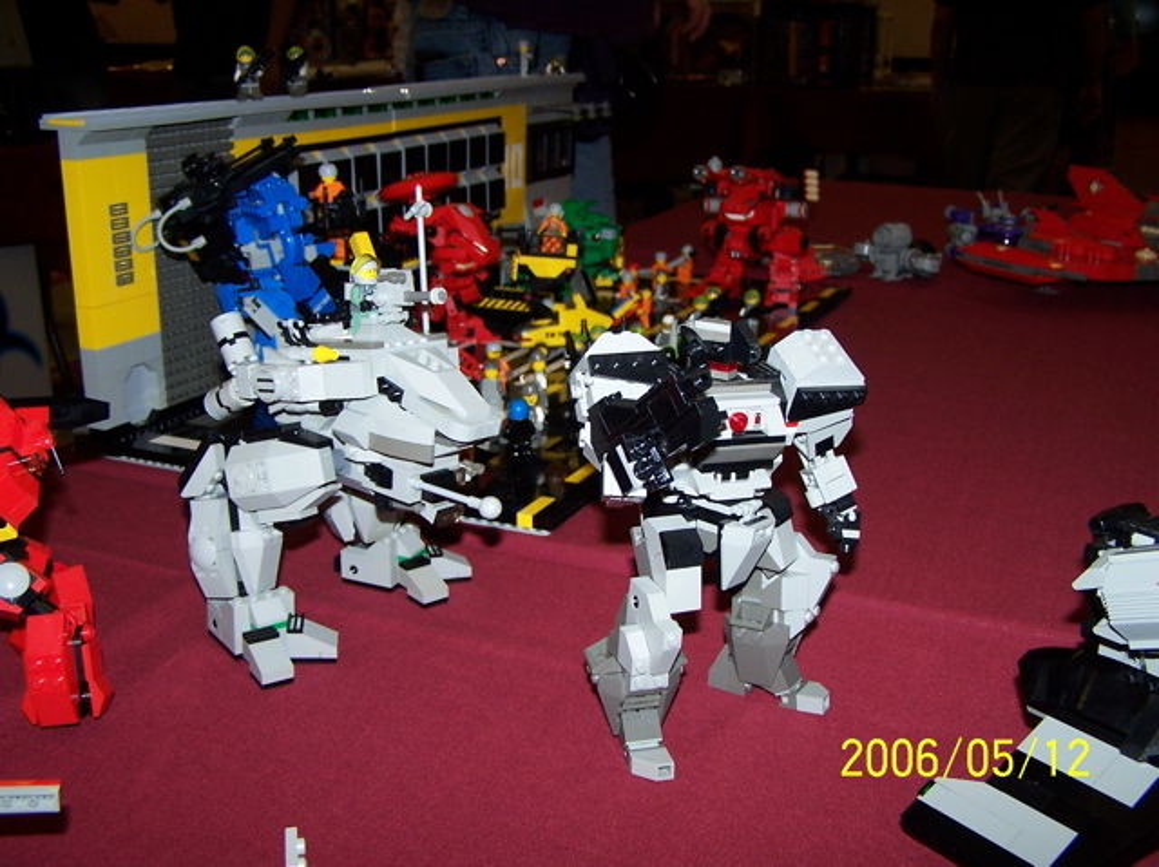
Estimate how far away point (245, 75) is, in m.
0.970
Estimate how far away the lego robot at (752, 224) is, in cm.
139.1
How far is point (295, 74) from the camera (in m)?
1.025
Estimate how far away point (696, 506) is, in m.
0.488
